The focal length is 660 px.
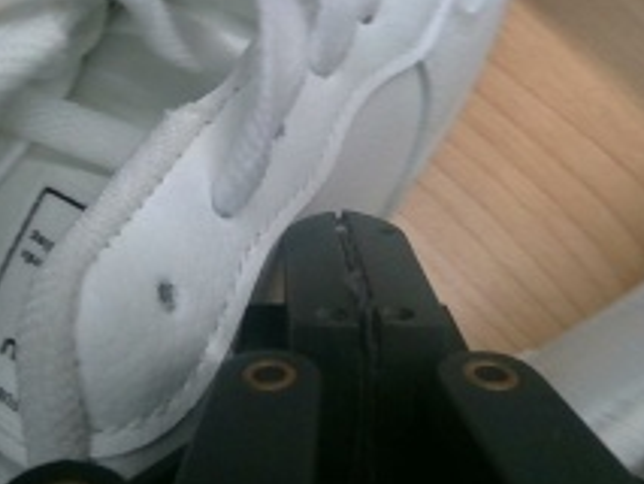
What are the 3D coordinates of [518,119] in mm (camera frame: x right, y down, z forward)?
(58, -36, 198)

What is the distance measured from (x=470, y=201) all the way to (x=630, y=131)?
5.8cm

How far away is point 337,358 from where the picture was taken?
8.0cm

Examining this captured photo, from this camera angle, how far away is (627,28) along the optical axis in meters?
0.213

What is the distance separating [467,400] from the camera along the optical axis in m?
0.068

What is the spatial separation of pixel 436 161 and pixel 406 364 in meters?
0.118

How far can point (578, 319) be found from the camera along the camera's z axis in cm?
18.8

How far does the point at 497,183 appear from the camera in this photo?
0.629 feet

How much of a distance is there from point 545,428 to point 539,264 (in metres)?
0.131

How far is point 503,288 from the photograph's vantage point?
0.185m

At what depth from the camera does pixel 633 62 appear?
0.210m

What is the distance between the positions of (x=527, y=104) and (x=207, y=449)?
0.168 m

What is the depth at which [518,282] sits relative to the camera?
186mm

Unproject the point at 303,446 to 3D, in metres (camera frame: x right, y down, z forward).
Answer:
(-0.002, 0.019, 0.060)

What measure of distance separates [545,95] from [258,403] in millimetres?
165

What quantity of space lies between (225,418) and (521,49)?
17.4 centimetres

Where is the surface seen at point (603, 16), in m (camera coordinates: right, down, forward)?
(0.089, -0.072, 0.212)

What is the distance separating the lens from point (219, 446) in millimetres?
60
